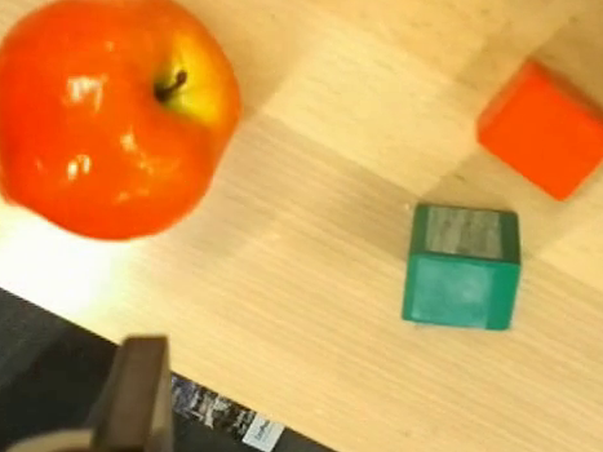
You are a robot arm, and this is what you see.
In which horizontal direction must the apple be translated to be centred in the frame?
Right.
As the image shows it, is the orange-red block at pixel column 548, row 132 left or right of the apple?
Right.
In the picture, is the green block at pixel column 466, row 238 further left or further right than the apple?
Right.
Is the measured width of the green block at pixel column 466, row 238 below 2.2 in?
Yes.
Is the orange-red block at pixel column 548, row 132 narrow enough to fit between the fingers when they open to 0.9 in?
No.
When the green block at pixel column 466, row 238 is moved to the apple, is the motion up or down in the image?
Up.
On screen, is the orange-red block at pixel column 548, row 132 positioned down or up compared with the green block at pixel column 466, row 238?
Up.
